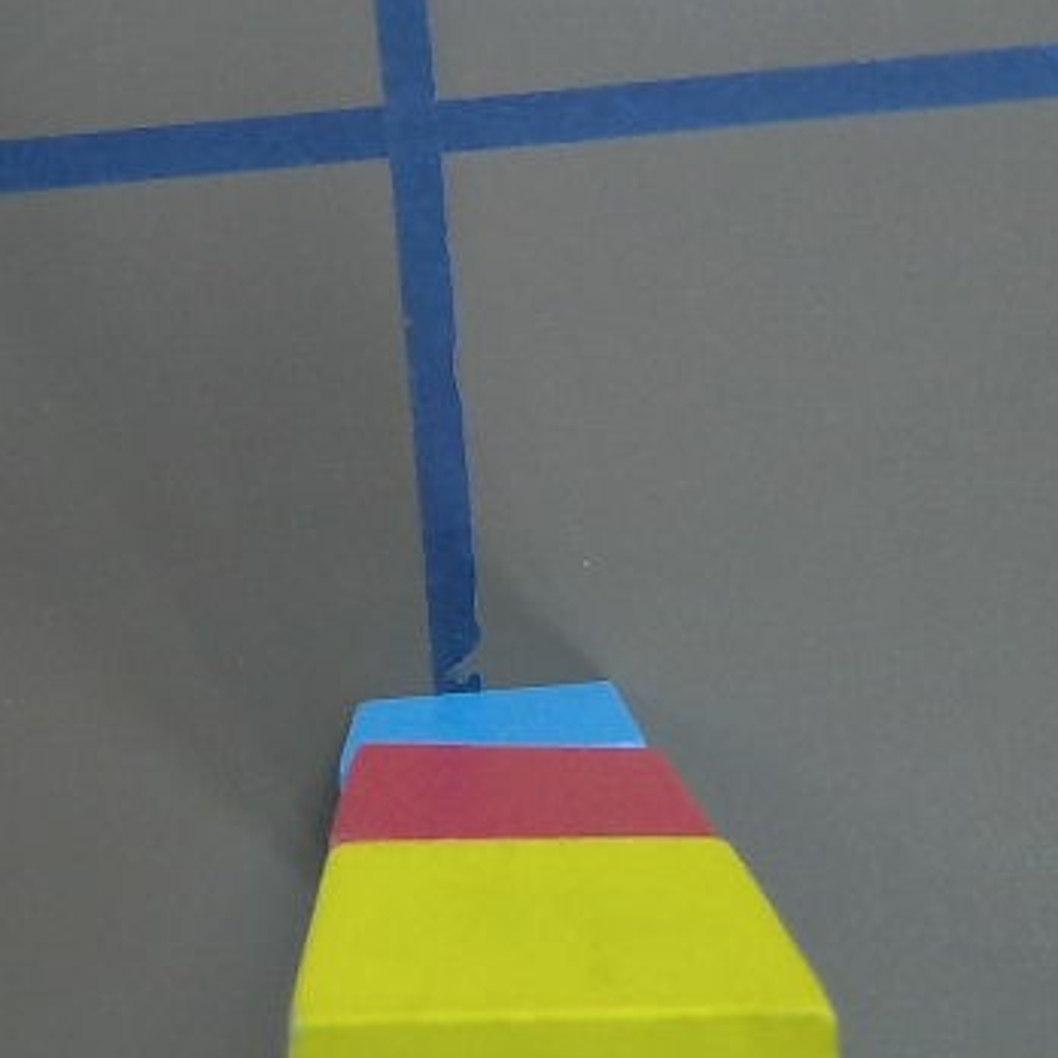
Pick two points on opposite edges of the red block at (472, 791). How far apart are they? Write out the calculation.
Physical size ~ 4.6 cm
Edges: (343, 795), (681, 786)
Apparent size = sqrt((681 - 343)**2 + (795 - 786)**2) = 338 px
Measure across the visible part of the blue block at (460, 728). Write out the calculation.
Physical size ~ 4.9 cm
Edges: (347, 740), (628, 711)
Apparent size = sqrt((628 - 347)**2 + (740 - 711)**2) = 282 px
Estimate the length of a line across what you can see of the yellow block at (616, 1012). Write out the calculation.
Physical size ~ 5.1 cm
Edges: (293, 1012), (831, 1012)
Apparent size = 831 - 293 = 538 px
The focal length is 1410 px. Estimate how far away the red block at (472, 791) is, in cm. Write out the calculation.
Distance from the camera = focal length * physical size / apparent size = 1410 * 4.6 / 338 = 19.2 cm
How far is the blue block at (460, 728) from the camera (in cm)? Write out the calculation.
Distance from the camera = focal length * physical size / apparent size = 1410 * 4.9 / 282 = 24.5 cm
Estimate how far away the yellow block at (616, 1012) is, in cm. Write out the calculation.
Distance from the camera = focal length * physical size / apparent size = 1410 * 5.1 / 538 = 13.4 cm
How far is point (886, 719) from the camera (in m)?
0.270
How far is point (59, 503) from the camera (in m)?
0.271
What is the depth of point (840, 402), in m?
0.267
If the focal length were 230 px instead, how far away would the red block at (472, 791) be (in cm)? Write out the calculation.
Distance from the camera = focal length * physical size / apparent size = 230 * 4.6 / 338 = 3.1 cm
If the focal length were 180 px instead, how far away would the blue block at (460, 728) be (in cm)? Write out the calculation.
Distance from the camera = focal length * physical size / apparent size = 180 * 4.9 / 282 = 3.1 cm
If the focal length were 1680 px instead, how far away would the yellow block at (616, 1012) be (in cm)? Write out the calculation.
Distance from the camera = focal length * physical size / apparent size = 1680 * 5.1 / 538 = 15.9 cm
